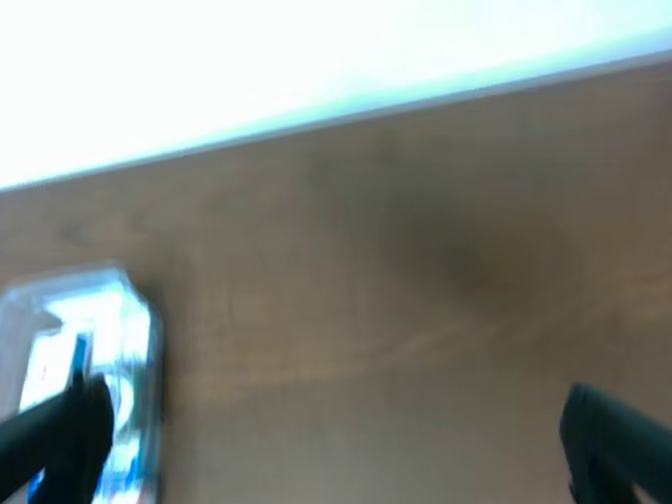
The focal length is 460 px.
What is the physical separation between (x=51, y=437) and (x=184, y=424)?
0.416m

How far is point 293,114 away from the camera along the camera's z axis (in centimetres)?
60.7

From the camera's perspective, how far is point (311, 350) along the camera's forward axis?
0.475m

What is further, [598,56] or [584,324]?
[598,56]

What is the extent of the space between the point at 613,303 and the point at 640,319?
27 mm

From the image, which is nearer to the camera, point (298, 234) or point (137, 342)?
point (137, 342)

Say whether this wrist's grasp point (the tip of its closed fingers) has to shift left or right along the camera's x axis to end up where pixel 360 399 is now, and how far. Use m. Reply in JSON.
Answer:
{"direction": "right", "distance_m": 0.024}

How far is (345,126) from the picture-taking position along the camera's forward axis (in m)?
0.618

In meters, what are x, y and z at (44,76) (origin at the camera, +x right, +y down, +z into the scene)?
(-0.325, -0.196, 0.500)

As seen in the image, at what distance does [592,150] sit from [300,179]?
361 mm

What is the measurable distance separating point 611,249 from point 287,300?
0.354 meters

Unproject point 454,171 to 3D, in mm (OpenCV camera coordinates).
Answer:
(146, -100, 560)

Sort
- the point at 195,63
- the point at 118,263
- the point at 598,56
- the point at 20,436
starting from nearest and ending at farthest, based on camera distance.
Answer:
the point at 20,436 → the point at 195,63 → the point at 118,263 → the point at 598,56

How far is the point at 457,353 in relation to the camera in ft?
1.489

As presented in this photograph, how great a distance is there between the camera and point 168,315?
51.6 centimetres

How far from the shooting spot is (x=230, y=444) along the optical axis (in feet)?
1.442

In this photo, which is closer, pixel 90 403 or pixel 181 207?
pixel 90 403

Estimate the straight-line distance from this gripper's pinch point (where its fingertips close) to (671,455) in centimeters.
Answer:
5.7

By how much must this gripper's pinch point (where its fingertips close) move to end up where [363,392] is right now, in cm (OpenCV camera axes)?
(2.7, 10.4, 35.2)

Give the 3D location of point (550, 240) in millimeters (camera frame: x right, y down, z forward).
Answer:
(237, -13, 500)

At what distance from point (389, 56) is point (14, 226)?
544 millimetres

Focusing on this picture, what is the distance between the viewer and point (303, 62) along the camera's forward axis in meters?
0.541

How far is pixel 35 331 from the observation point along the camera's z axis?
45.4 centimetres

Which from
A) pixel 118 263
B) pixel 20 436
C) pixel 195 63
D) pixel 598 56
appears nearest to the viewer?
pixel 20 436

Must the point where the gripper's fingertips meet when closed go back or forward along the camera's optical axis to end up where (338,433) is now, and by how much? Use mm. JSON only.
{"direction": "forward", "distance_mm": 337}

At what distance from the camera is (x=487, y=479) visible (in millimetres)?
397

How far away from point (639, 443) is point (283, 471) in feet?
1.328
